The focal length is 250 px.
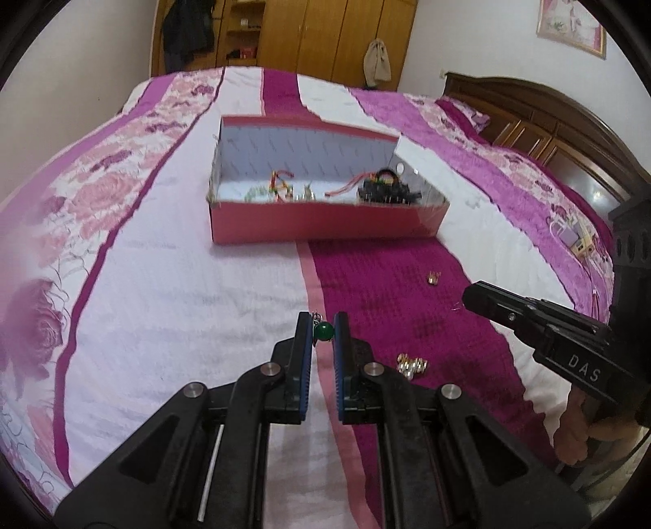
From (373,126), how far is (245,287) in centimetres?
77.9

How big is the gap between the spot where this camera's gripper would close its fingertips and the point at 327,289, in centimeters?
7.3

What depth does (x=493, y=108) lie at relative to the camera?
1.132m

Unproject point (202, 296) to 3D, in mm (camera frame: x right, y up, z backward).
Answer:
(-90, -29, -174)

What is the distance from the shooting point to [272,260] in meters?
0.216

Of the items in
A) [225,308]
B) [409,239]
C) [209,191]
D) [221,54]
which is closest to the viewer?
[225,308]

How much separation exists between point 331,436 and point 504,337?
0.194 meters

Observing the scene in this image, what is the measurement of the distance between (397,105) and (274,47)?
169.5cm

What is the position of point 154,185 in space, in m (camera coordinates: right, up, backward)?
(-0.227, 0.100, -0.274)

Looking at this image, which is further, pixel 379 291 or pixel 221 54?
pixel 221 54

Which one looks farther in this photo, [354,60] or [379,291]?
[354,60]

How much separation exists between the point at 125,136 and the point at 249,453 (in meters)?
0.676

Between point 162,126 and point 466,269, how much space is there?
692 millimetres

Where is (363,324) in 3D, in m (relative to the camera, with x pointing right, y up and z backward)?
(0.033, -0.050, -0.186)

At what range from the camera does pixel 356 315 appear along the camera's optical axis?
19.1cm

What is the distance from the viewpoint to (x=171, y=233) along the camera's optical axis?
0.215 m

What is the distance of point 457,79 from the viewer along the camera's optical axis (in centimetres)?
141.6

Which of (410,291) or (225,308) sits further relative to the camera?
(410,291)

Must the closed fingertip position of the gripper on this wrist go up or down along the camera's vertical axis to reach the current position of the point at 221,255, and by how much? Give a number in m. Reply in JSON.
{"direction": "up", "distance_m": 0.038}

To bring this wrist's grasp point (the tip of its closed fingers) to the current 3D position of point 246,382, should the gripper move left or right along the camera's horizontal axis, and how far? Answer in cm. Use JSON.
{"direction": "left", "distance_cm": 2.4}

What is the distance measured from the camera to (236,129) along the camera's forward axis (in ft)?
0.926

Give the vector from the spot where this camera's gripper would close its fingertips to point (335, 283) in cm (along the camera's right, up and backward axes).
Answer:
(1.2, 1.4, -7.9)

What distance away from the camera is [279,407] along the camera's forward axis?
0.066 m

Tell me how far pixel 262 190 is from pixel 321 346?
0.203 metres

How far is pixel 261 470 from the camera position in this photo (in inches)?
1.70

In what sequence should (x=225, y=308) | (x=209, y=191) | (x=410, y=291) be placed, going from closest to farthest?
1. (x=225, y=308)
2. (x=209, y=191)
3. (x=410, y=291)

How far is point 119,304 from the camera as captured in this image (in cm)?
14.7
